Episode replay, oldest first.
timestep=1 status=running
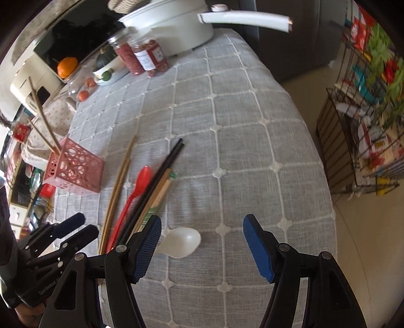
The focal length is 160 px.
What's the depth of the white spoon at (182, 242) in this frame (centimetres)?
Around 16.7 centimetres.
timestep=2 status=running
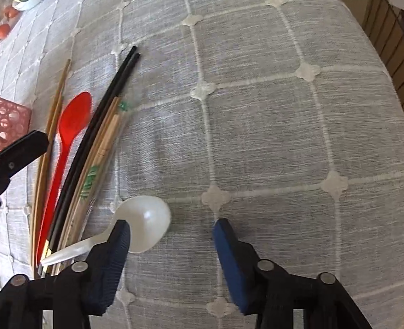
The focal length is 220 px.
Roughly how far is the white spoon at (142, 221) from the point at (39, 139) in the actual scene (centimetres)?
Around 9.8 centimetres.
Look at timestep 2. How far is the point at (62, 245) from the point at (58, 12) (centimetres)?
Approximately 33.6 centimetres.
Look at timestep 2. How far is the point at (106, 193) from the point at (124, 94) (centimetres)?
They're about 7.8 centimetres apart.
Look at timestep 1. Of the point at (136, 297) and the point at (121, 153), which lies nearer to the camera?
The point at (136, 297) is closer to the camera.
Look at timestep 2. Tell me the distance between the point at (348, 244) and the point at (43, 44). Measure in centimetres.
Straight line: 39.8 centimetres.
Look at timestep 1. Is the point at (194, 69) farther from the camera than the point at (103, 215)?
Yes
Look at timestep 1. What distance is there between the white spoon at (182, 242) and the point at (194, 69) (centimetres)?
They're about 32.4 centimetres apart.
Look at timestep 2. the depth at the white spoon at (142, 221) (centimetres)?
The white spoon at (142, 221) sits about 12.3 centimetres away.
